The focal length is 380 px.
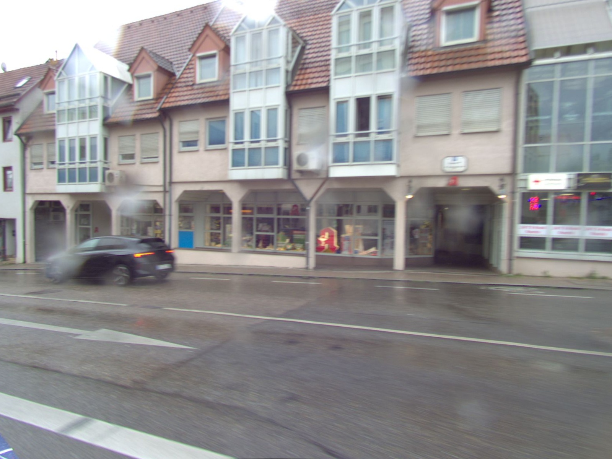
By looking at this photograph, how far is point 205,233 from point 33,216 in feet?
34.0

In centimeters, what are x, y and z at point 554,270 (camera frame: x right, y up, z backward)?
(740, -119, -1206)

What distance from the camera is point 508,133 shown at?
1202 cm

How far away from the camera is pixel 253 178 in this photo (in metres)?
14.3

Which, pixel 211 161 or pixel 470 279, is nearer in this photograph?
pixel 470 279

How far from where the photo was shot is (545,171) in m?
12.0

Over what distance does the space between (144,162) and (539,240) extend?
1564cm

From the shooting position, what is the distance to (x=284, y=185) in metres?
14.7

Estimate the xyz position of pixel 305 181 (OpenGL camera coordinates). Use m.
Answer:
(-0.04, 1.75, -14.37)

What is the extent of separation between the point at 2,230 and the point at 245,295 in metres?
16.3

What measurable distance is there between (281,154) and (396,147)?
160 inches

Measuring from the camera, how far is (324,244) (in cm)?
1666

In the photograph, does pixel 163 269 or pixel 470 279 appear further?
pixel 470 279

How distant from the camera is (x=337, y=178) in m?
13.9

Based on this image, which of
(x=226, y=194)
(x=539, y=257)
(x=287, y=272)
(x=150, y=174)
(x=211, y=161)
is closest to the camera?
(x=539, y=257)

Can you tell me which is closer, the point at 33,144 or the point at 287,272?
the point at 287,272

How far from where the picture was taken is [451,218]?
2707cm

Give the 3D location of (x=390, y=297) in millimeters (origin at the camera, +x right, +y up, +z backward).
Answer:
(2855, -2234, -13284)

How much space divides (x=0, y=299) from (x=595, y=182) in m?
15.7

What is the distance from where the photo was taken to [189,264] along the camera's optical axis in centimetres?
1088

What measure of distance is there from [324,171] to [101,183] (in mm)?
10734

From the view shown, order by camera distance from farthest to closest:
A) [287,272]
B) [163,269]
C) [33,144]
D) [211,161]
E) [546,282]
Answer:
1. [33,144]
2. [211,161]
3. [287,272]
4. [546,282]
5. [163,269]

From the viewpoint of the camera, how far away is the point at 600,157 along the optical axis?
11.6 metres
